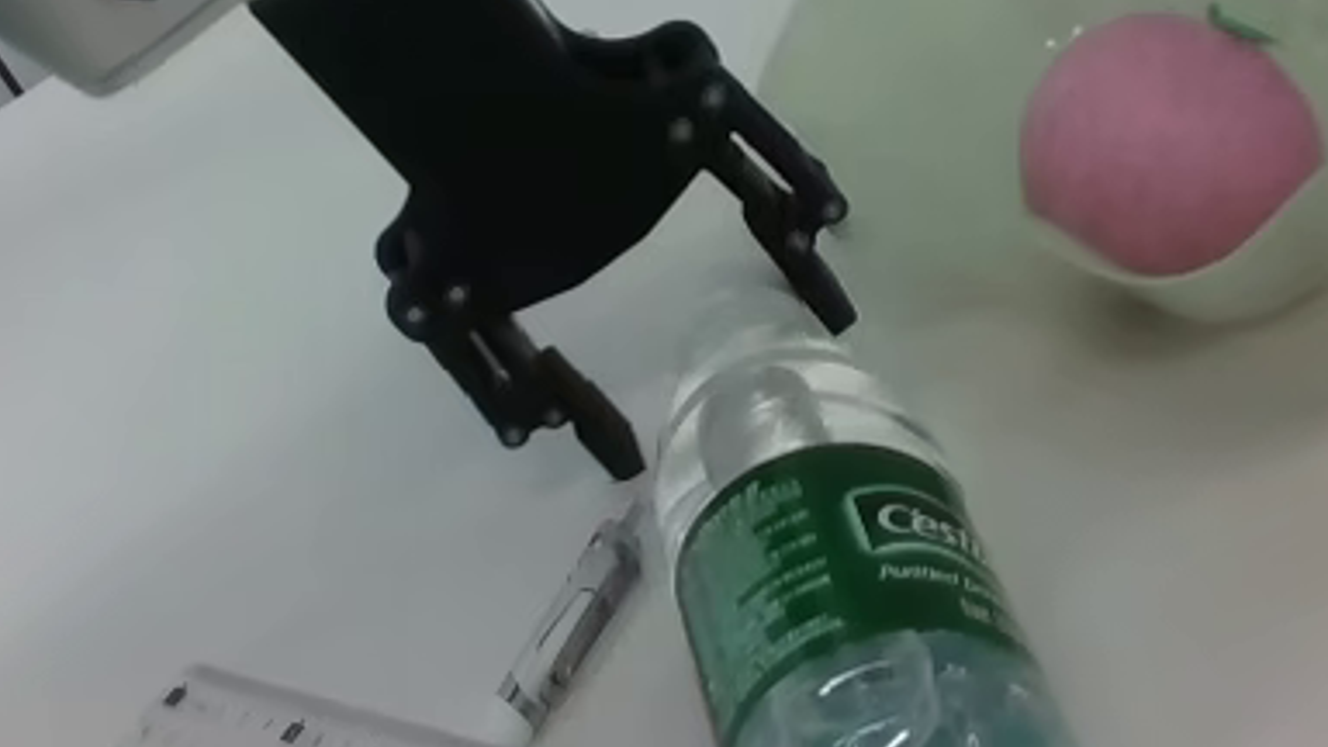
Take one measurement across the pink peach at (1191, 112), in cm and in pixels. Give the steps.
Physical size: about 5.7 cm
Edge pixels: (1069, 236), (1259, 45)
Size in the image = sqrt((1259 - 1069)^2 + (236 - 45)^2) = 269 px
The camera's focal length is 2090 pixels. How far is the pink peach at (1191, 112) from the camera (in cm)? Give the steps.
Distance from the camera = focal length * physical size / size in the image = 2090 * 5.7 / 269 = 44.3 cm
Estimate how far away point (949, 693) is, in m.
0.34
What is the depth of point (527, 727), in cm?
44.7
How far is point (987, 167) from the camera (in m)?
0.52
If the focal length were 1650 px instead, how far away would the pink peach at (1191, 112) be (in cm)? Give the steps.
Distance from the camera = focal length * physical size / size in the image = 1650 * 5.7 / 269 = 35.0 cm
